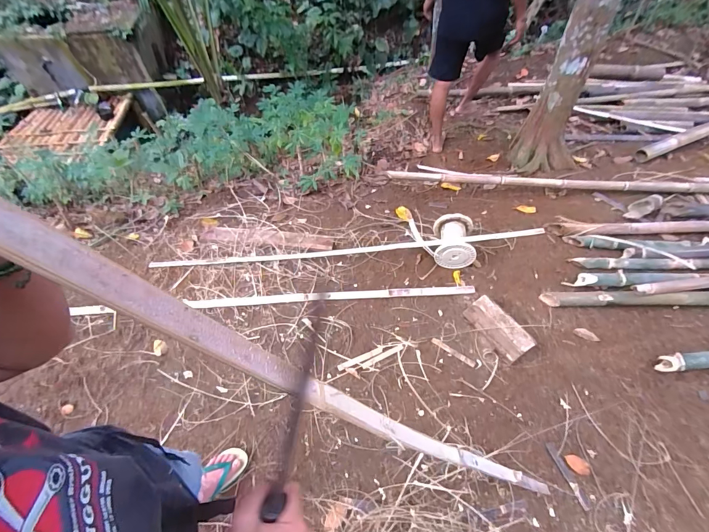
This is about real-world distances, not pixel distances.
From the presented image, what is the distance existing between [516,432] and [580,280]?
798 millimetres

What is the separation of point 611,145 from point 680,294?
1.185 metres

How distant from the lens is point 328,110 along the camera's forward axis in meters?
2.687

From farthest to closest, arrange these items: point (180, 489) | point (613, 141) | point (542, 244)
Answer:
point (613, 141) > point (542, 244) > point (180, 489)

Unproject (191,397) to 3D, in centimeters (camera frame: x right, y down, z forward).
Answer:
(-65.1, 52.6, 139.2)

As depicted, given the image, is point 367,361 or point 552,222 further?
point 552,222

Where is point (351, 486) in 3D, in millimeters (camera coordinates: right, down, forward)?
(-12, 779, 1231)

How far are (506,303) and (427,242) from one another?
0.501 meters

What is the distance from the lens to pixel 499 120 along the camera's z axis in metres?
2.551

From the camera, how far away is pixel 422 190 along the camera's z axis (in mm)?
2133

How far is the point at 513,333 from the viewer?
1446 mm

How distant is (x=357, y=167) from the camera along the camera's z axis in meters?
2.241

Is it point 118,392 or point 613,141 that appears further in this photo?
point 613,141

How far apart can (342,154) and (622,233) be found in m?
1.631

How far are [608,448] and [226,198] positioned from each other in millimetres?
2183

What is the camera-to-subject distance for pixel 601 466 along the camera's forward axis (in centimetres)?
125.6

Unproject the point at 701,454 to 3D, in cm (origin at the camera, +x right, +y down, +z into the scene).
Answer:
(126.6, 68.7, 127.1)

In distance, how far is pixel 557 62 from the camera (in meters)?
1.778

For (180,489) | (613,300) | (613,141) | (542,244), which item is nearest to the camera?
(180,489)

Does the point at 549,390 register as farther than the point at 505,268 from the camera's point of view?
No

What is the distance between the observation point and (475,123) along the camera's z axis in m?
2.492

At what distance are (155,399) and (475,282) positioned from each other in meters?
1.494

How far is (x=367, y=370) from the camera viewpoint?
4.825 ft
